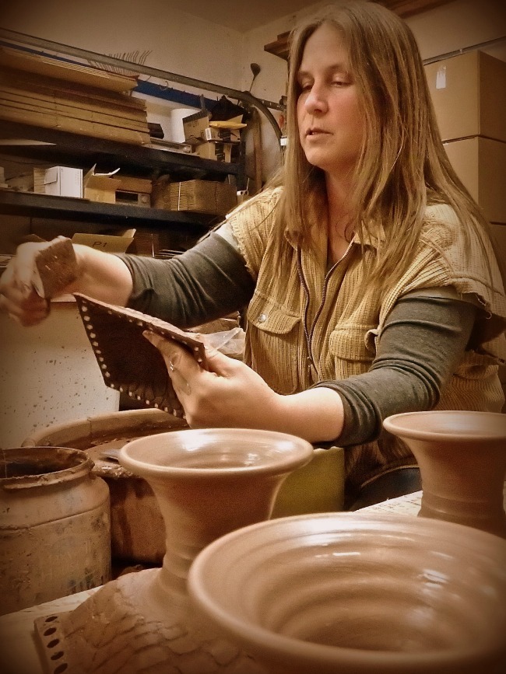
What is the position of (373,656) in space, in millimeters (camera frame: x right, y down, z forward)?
(47, 125, 229)

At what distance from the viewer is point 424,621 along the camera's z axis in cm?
32

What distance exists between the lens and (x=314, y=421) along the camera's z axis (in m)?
0.65

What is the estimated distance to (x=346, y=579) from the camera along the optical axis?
1.12 feet

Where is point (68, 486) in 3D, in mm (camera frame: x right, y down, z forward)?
(-179, 145, 568)

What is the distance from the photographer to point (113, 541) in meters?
0.72

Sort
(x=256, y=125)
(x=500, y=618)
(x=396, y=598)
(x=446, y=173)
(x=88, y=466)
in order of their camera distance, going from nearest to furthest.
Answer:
(x=500, y=618)
(x=396, y=598)
(x=88, y=466)
(x=256, y=125)
(x=446, y=173)

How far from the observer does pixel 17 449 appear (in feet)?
2.13

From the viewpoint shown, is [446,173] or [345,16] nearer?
[345,16]

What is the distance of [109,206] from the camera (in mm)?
696

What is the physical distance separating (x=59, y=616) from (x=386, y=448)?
2.14ft

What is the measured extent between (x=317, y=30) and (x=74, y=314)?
40 centimetres

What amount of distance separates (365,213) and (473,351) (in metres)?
0.28

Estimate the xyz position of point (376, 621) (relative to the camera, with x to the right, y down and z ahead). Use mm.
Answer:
(70, 162, 333)

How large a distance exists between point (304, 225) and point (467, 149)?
376 mm

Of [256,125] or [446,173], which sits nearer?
[256,125]

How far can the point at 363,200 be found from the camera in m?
0.89

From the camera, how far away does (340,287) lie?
976 mm

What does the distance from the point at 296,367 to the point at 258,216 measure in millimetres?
301

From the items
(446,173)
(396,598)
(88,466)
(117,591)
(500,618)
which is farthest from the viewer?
(446,173)

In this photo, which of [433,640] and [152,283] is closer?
[433,640]

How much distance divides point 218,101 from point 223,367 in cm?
32

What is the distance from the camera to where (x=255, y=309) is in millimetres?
1094
